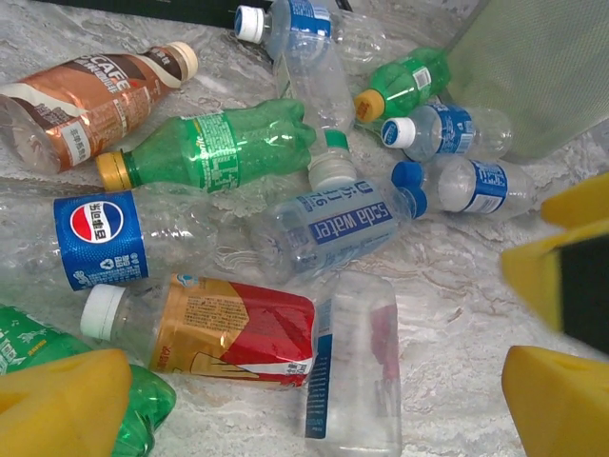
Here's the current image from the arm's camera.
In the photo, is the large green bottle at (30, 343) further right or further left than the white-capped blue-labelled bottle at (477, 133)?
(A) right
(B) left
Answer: B
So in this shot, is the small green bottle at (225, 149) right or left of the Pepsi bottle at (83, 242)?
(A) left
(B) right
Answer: B
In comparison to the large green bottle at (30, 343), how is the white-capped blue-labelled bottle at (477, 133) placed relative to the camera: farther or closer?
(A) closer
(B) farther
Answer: B
